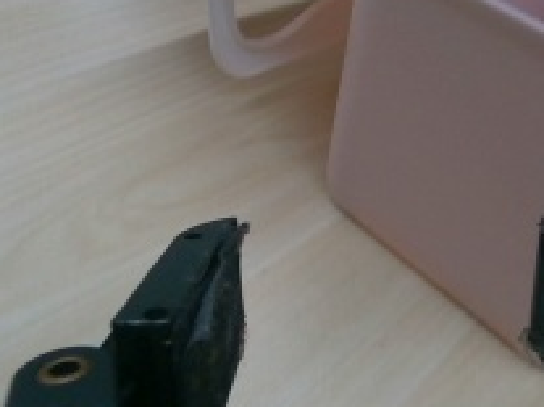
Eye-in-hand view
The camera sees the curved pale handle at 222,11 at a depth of 11.7 inches.
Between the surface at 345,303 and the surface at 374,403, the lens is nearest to the surface at 374,403.
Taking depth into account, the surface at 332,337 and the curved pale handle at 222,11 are 6.8 inches apart.
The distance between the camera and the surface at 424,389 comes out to 8.3 inches.
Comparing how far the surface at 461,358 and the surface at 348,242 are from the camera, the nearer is the surface at 461,358.
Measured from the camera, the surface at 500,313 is 8.7 inches away.
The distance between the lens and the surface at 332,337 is 8.9 inches.
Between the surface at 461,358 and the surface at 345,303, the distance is 2.1 inches.
